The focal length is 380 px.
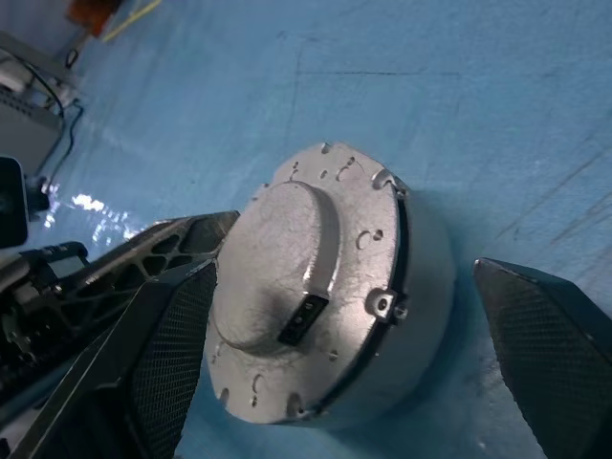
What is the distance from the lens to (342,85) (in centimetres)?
20.2

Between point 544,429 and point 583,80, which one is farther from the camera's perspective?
point 583,80

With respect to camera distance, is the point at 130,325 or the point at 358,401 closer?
the point at 130,325

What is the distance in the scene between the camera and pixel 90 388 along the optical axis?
0.190 ft

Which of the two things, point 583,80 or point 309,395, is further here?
point 583,80

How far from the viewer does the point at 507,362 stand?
0.283ft

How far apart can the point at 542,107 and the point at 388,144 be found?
59mm

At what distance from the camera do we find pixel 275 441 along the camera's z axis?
0.150m

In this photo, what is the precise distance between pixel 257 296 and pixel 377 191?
0.047 metres

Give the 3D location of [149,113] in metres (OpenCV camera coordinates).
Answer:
(-0.164, -0.124, 0.392)

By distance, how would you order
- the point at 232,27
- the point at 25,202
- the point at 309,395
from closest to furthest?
the point at 309,395, the point at 25,202, the point at 232,27

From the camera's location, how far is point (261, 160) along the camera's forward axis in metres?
0.227

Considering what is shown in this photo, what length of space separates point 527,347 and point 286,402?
63 millimetres

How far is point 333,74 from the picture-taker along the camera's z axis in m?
0.210

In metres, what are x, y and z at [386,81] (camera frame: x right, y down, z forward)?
(0.039, -0.072, 0.181)

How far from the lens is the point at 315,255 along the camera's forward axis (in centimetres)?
10.0

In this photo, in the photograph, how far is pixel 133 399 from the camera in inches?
2.41

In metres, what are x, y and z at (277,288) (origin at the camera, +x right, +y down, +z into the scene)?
(-0.008, 0.016, 0.106)

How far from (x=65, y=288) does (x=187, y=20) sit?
38.1 centimetres

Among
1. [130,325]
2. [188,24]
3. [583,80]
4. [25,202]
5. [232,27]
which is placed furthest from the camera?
[188,24]

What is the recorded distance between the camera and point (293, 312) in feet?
0.322

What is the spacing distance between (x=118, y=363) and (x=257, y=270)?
59 millimetres

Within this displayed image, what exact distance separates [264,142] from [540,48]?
14.7cm
